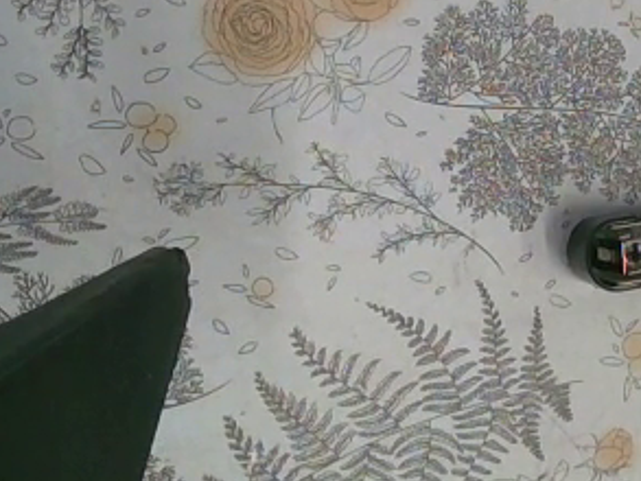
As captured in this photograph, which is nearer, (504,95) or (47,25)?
(47,25)

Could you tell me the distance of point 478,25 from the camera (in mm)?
315

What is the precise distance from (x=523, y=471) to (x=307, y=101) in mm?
167

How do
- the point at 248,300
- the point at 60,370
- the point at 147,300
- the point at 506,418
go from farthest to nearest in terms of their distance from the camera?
the point at 506,418 → the point at 248,300 → the point at 147,300 → the point at 60,370

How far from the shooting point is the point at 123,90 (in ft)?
0.96

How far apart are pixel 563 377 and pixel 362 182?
11.4 centimetres

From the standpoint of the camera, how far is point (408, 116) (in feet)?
1.03

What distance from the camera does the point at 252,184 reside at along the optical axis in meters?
0.30

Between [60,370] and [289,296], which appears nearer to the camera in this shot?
[60,370]

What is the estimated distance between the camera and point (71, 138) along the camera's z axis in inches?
11.41

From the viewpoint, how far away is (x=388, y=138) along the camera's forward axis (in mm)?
312

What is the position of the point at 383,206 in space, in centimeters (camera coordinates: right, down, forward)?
(2.4, -1.3, 31.4)

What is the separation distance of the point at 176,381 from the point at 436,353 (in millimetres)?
94

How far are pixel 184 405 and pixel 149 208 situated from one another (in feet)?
0.22

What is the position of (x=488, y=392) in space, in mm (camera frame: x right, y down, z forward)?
(66, 59, 330)

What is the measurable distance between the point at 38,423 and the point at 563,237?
0.26 metres

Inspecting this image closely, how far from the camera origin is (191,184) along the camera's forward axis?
29.9 centimetres

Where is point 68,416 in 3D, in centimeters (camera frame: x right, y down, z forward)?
(-3.0, 2.1, 11.2)

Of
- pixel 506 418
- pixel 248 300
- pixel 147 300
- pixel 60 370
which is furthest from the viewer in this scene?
pixel 506 418

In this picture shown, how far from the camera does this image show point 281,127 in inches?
11.94

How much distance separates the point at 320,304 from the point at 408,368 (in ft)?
0.14

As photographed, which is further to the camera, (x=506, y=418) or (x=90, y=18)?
(x=506, y=418)

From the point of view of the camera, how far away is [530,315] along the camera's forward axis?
0.33 meters
